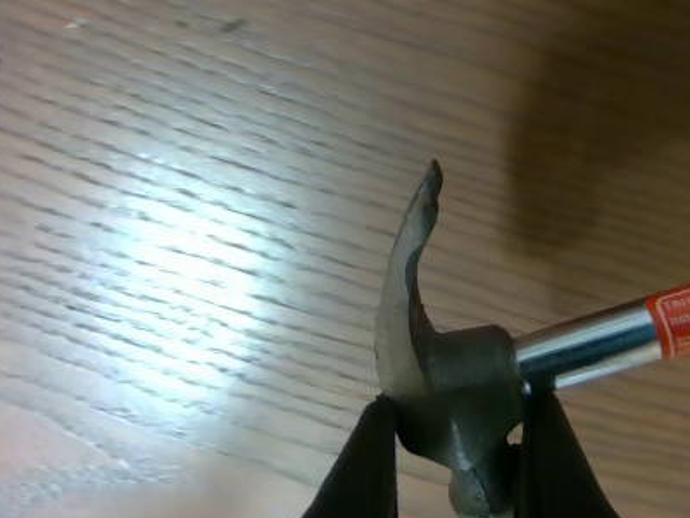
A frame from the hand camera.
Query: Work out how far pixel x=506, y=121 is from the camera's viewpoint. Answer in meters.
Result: It's 0.122m away.
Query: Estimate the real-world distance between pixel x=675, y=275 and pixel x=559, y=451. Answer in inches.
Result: That's roughly 3.2in.
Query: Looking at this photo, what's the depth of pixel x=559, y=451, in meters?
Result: About 0.070m.
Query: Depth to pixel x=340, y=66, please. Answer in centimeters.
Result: 12.3cm from the camera.
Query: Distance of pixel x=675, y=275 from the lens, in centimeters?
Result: Somewhere near 12.9cm.
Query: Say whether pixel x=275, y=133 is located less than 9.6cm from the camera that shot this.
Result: nope
